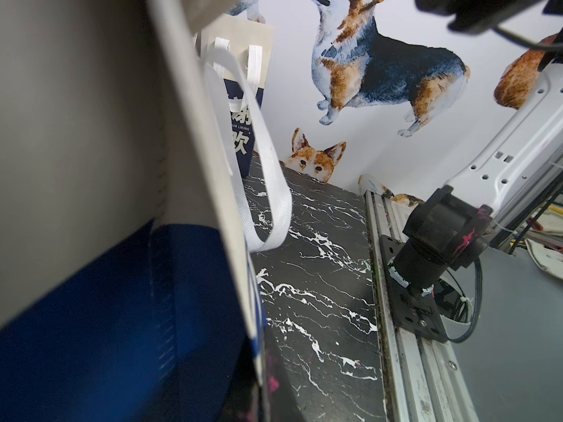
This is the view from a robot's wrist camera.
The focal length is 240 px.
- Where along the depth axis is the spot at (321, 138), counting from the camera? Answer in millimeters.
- Roughly 661 mm.
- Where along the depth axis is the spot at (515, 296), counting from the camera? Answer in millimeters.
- Roughly 501 mm.
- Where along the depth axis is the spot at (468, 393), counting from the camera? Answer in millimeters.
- Roughly 307 mm.
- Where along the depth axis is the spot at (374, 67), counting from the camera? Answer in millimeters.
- Roughly 559 mm.
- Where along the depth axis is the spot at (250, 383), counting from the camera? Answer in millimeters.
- Roughly 65 mm.
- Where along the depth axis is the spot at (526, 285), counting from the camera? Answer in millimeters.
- Roughly 544 mm.
